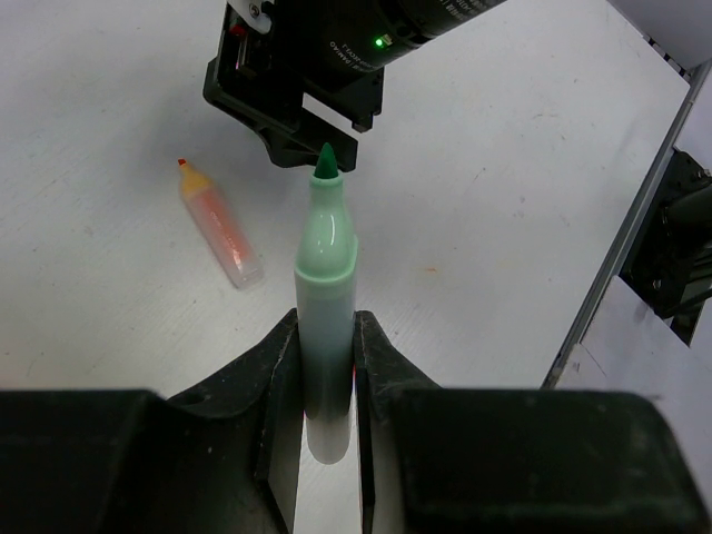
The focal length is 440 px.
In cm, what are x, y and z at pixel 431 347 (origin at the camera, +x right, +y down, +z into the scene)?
(6.7, 6.2, 35.3)

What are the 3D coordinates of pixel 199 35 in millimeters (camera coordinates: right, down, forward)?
(-121, -193, 353)

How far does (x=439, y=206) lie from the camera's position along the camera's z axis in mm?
388

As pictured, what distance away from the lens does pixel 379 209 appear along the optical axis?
368 mm

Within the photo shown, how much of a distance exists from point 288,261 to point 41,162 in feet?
0.592

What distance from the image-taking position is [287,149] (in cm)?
28.6

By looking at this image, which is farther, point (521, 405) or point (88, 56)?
point (88, 56)

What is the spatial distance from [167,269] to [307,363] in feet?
0.756

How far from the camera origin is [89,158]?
0.304 meters

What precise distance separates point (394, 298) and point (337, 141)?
14.1 centimetres

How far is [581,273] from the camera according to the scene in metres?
0.422

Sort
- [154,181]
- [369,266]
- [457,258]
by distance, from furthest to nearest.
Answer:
1. [457,258]
2. [369,266]
3. [154,181]

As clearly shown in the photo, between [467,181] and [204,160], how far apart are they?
9.15 inches

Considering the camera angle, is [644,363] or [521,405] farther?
[644,363]

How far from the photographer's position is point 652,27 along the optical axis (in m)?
0.581

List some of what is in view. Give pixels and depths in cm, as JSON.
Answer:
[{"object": "green marker", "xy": [326, 256], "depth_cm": 9.5}]

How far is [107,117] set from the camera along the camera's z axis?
0.314m

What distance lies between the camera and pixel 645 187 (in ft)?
1.583
